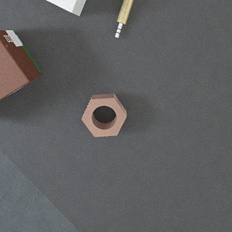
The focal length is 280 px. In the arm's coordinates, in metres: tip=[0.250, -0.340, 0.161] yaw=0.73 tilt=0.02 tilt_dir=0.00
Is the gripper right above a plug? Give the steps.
Plug: pixel (124, 15)
Going straight down, the gripper lands at: (118, 93)
Error right in the picture ≈ 0.006 m
Error up in the picture ≈ 0.075 m
Picture right, in the arm's axes = (cos(yaw), sin(yaw)) = (cos(0.73), sin(0.73)) = (0.745, 0.667)
Picture up, in the arm's axes = (-sin(yaw), cos(yaw)) = (-0.667, 0.745)
Move = error right × picture right + error up × picture up = 0.006 × (0.745, 0.667) + 0.075 × (-0.667, 0.745) = (-0.046, 0.060) m
Goal = tip + move = (0.250, -0.340) + (-0.046, 0.060) = (0.204, -0.280) m
Distance to move = √((-0.046)² + 0.060²) = 0.076 m
Lined up (within 0.02 m)? 0.076 ≥ 0.02, so no
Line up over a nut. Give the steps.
Nut: pixel (100, 126)
Going straight down, the gripper lands at: (118, 93)
Error right in the picture ≈ -0.017 m
Error up in the picture ≈ -0.031 m
Picture right, in the arm's axes = (cos(yaw), sin(yaw)) = (cos(0.73), sin(0.73)) = (0.745, 0.667)
Picture up, in the arm's axes = (-sin(yaw), cos(yaw)) = (-0.667, 0.745)
Move = error right × picture right + error up × picture up = -0.017 × (0.745, 0.667) + (-0.031) × (-0.667, 0.745) = (0.008, -0.034) m
Goal = tip + move = (0.250, -0.340) + (0.008, -0.034) = (0.258, -0.374) m
Distance to move = √(0.008² + (-0.034)²) = 0.035 m
Lined up before moving (within 0.02 m)? 0.035 ≥ 0.02, so no
